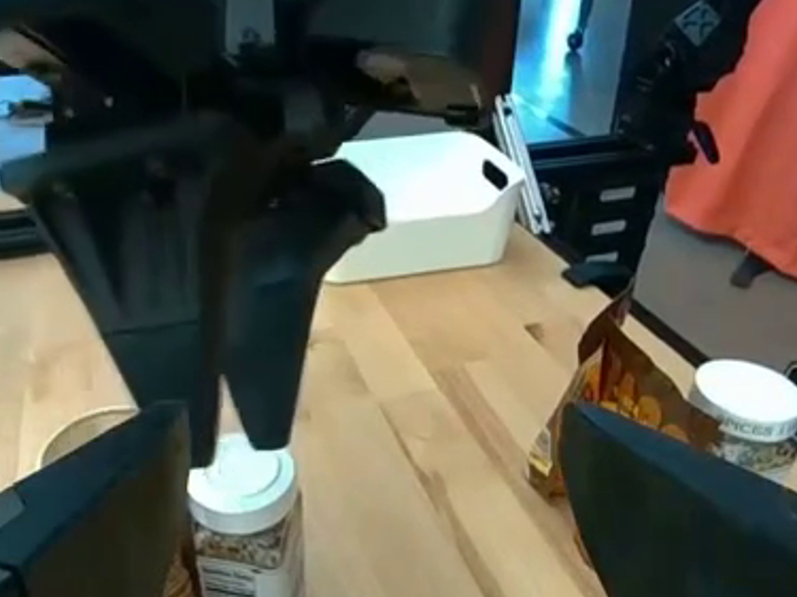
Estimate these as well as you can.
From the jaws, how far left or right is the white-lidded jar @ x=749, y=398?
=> 18.2 cm right
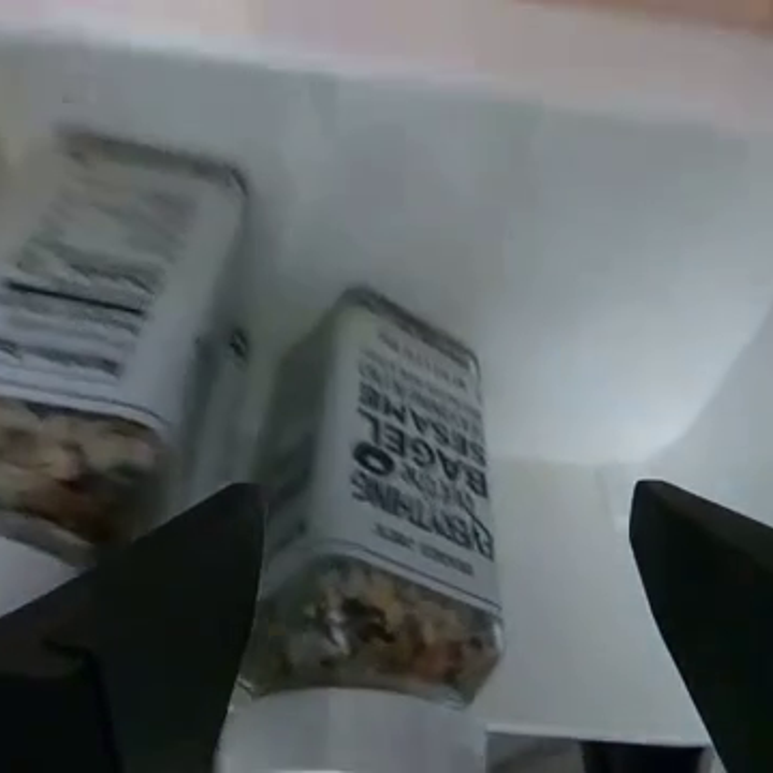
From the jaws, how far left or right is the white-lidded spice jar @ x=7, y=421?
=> 5.7 cm left
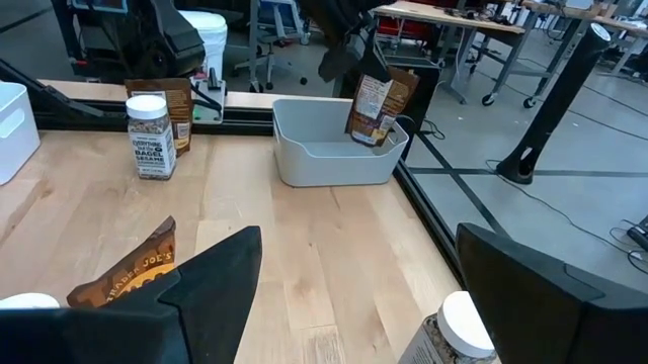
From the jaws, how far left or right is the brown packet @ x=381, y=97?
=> 6.8 cm right
